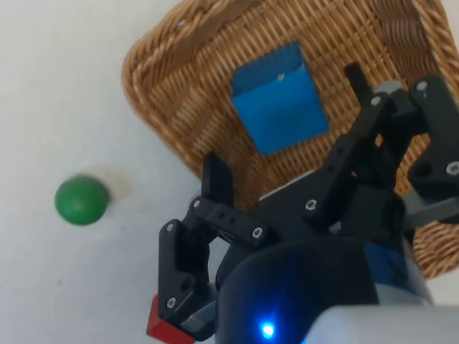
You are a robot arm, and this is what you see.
gripper aperture needed for the blue cube in centimeters?
Around 5.1 centimetres across.
Which has the larger distance to the camera, the green ball or the blue cube?
The green ball, I'd say.
